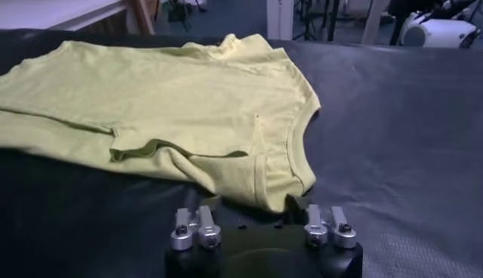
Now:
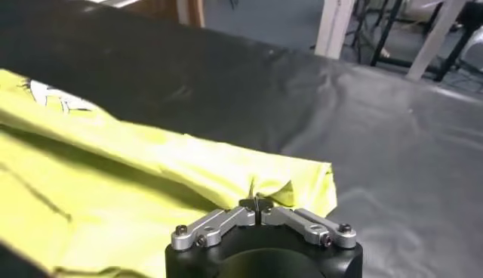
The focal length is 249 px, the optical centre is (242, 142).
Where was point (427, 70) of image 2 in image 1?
hidden
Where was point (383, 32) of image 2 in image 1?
[329, 31]
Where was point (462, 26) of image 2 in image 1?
[395, 17]
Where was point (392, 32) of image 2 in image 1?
[338, 30]
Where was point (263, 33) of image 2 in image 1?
hidden
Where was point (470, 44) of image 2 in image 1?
[405, 30]
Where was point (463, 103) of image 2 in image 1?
[398, 55]
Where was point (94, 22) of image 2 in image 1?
[36, 44]
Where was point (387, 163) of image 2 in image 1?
[340, 111]
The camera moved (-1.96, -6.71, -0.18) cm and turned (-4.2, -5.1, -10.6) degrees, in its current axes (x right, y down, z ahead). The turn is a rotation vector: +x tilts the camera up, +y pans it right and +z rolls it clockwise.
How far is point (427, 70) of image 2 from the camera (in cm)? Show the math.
In image 1: hidden, so can't triangulate
Estimated depth ~ 209.4 cm
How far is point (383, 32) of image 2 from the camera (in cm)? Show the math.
In image 1: (329, 31)
Lens distortion: small
Without the rotation = (329, 31) rotated by (4.2, 5.1, 10.6) degrees = (381, 25)
Parallax in y = 25 - 32 = -7 px, too small to triangulate
Estimated depth ~ 189.2 cm
